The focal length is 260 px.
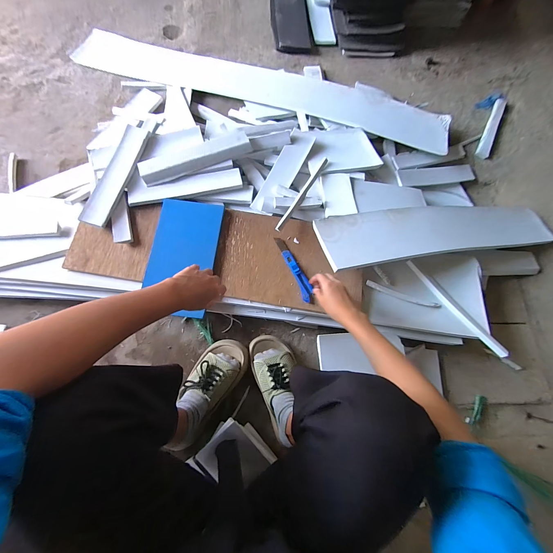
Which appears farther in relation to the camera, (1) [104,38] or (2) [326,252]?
(1) [104,38]

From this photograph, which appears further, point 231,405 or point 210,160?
point 210,160

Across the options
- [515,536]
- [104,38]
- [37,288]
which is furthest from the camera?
[104,38]

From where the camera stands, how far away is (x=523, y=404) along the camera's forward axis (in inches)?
26.01

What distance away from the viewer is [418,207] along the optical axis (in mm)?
715

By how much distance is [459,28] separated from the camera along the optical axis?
108.4 cm

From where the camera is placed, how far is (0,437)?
16.5cm

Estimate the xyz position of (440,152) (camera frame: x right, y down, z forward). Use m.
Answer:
(0.500, -0.377, 0.801)

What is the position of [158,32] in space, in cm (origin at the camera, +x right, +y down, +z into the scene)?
(-46.3, -95.6, 102.8)

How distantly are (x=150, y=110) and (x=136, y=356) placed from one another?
0.77 meters

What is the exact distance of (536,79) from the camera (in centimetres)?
98.6

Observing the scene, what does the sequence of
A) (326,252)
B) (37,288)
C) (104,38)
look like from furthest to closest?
(104,38), (37,288), (326,252)

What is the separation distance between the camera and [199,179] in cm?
69.3

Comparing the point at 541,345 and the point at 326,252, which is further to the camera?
the point at 541,345

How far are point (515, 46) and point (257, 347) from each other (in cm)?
161.5

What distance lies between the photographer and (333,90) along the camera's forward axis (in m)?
0.91

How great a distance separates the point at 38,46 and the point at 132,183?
866mm

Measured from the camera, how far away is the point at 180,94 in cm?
88.8

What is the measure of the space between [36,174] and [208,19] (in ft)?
2.94

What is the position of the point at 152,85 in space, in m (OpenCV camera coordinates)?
(-0.432, -0.665, 0.916)

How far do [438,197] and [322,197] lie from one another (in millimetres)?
350

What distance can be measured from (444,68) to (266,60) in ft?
2.23

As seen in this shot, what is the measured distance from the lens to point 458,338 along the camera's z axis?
0.63 m
